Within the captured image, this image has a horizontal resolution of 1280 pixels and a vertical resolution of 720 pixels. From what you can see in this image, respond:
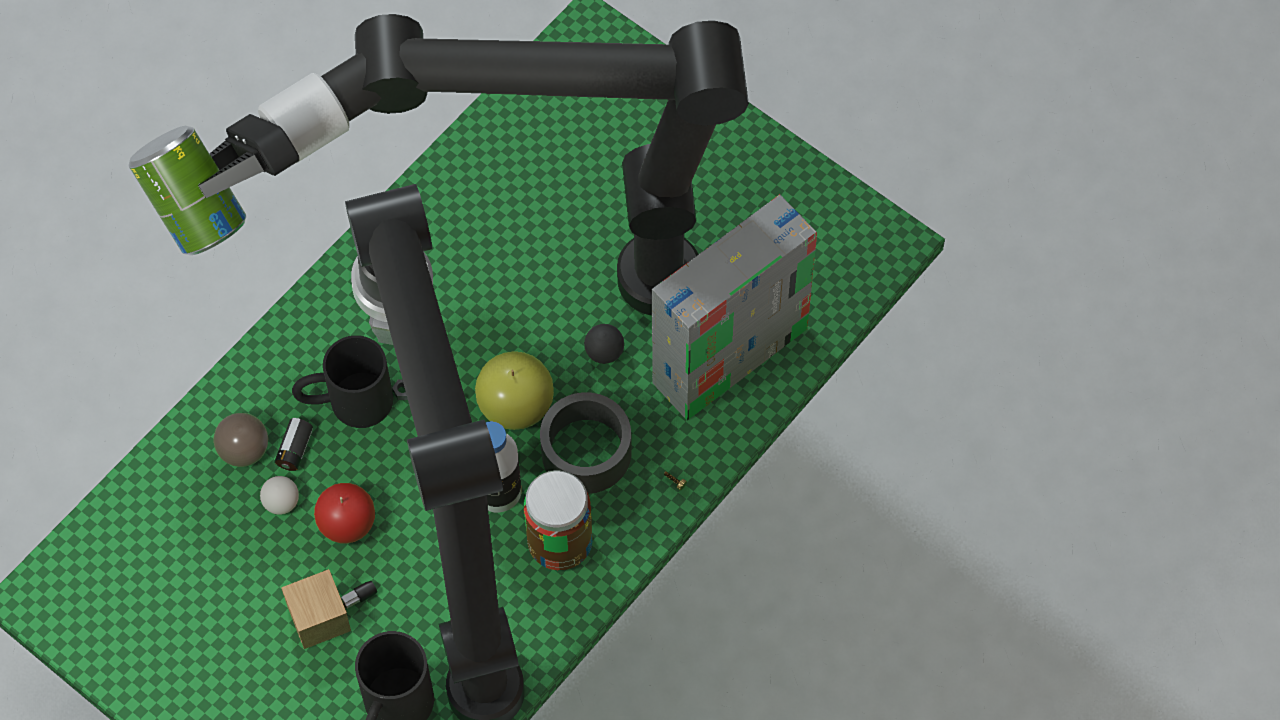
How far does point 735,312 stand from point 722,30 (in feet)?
1.05

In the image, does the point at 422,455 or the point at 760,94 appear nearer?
the point at 422,455

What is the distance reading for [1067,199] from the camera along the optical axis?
4035 millimetres

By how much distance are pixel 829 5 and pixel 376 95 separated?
137.4 centimetres

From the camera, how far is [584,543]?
9.838ft

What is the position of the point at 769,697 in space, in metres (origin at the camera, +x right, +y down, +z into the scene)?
(0.164, 0.428, 3.723)

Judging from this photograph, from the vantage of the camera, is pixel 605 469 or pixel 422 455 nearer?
pixel 422 455

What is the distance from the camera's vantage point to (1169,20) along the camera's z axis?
4.16 meters

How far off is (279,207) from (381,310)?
136.0 cm

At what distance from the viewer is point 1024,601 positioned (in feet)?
12.39

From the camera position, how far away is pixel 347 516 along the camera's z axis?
9.859 feet

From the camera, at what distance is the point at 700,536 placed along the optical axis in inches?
150.39

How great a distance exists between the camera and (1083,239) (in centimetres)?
400.8

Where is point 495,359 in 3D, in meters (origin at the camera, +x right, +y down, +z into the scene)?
(-0.151, -0.001, 3.071)

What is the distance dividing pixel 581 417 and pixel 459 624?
43.7cm

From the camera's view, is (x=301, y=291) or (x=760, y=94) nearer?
(x=301, y=291)

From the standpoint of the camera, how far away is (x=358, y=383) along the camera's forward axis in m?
3.13
